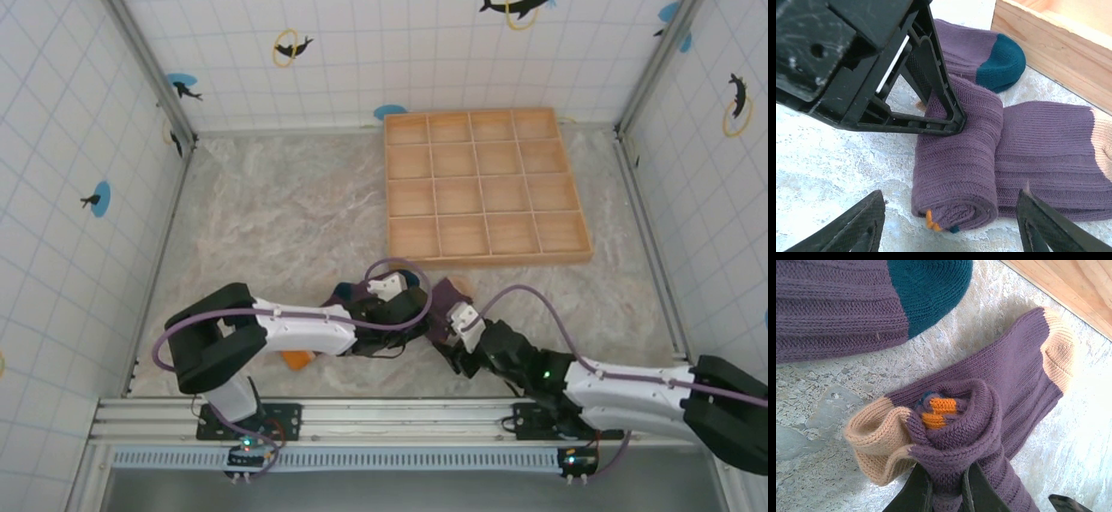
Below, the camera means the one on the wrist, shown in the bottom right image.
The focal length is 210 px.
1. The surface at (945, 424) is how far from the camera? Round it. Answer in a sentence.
In camera coordinates, the surface at (945, 424) has a depth of 8 cm.
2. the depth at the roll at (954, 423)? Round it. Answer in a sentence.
The estimated depth of the roll at (954, 423) from the camera is 8 cm.
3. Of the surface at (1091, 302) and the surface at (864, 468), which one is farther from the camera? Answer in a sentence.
Checking the surface at (864, 468) against the surface at (1091, 302), the farther from the camera turns out to be the surface at (1091, 302).
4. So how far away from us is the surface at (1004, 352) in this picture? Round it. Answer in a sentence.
Measured from the camera, the surface at (1004, 352) is 12 cm away.
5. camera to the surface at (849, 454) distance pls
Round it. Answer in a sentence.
From where the picture was taken, the surface at (849, 454) is about 9 cm away.
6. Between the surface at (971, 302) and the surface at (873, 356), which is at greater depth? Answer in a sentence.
Comparing how far the surface at (971, 302) and the surface at (873, 356) are from the camera, the farther is the surface at (971, 302).
